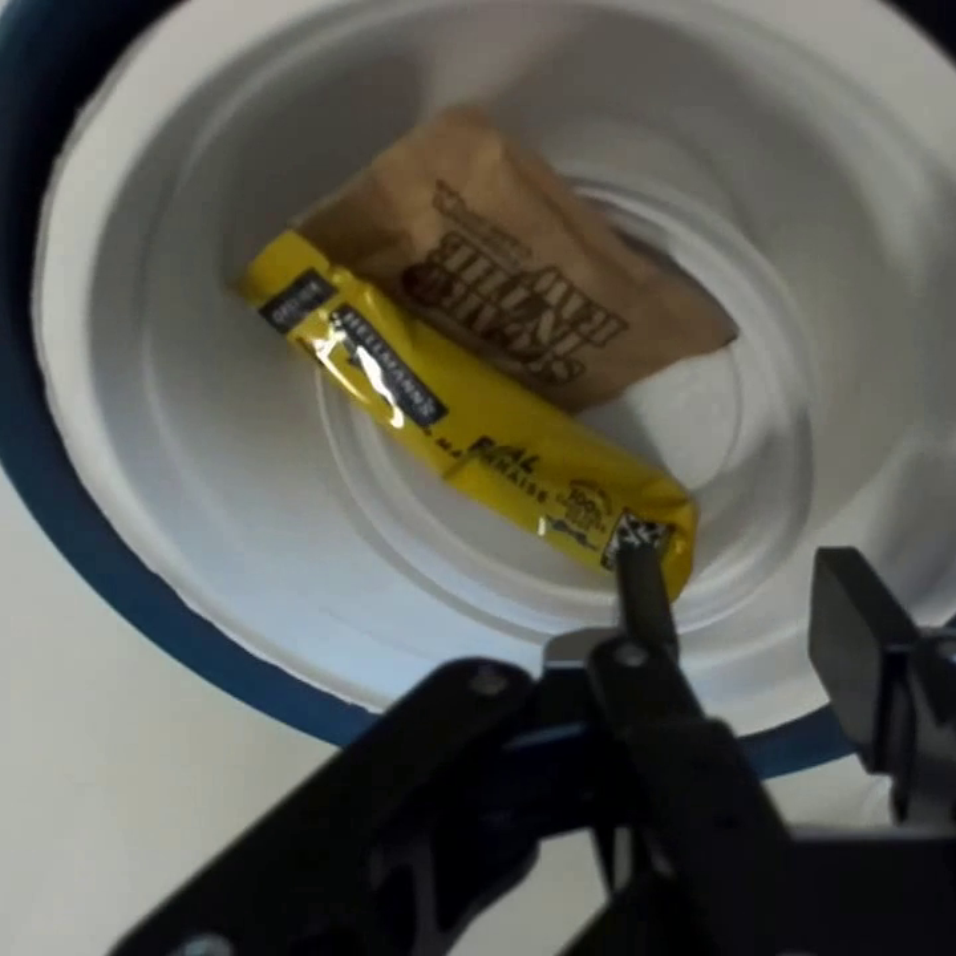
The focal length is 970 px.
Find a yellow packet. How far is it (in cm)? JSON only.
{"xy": [497, 432], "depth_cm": 17.4}
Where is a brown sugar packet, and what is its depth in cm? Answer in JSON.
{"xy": [523, 259], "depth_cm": 15.6}
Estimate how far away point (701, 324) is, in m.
0.162
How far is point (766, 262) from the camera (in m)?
0.172
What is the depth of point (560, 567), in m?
0.201
